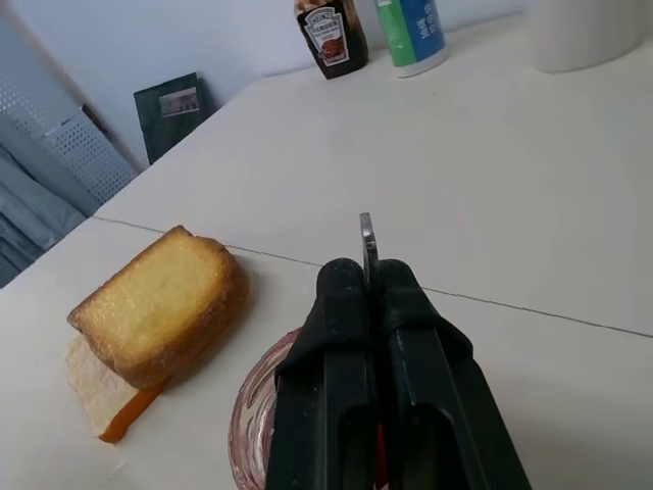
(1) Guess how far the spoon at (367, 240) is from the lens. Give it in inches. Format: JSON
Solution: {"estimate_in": 3.5}
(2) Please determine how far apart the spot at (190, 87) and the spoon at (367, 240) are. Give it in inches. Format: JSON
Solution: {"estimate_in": 36.3}
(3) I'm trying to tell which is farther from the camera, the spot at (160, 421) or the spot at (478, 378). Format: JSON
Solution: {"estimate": "spot at (160, 421)"}
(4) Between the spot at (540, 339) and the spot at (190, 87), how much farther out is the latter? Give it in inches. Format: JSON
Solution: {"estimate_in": 28.2}
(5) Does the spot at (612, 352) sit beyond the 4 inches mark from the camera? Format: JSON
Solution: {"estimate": true}
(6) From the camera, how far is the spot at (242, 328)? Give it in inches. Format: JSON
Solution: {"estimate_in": 10.4}
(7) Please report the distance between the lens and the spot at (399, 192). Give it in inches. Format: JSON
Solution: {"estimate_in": 11.7}
